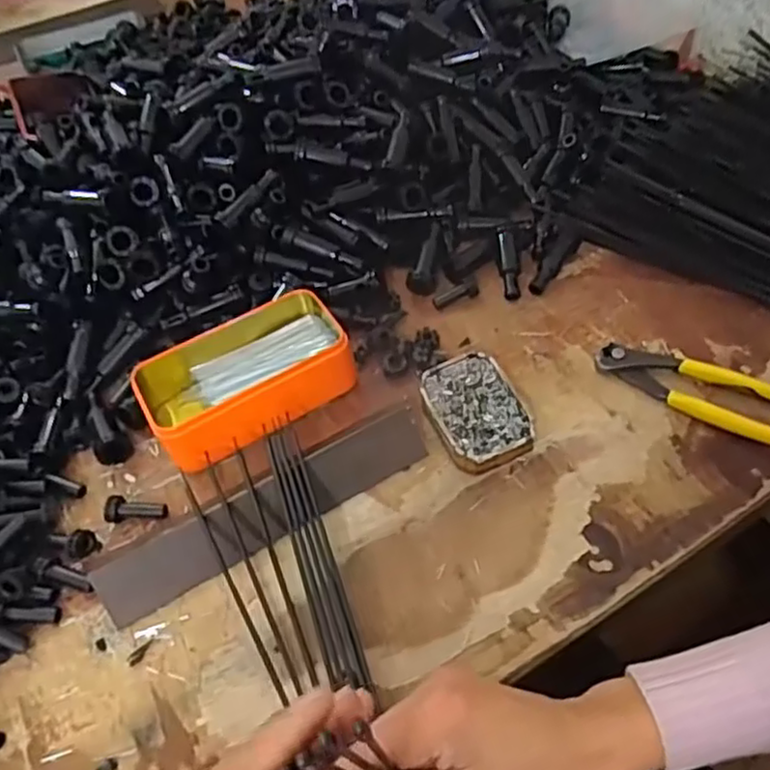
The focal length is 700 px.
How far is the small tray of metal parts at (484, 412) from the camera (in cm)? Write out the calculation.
Opposite edges: (449, 359), (503, 463)
True span ≈ 8.3 cm
Span in the image = √((503 - 449)² + (463 - 359)²) = 117 px
Distance from the camera = focal length × true span / span in the image = 700 × 8.3 / 117 = 49.7 cm
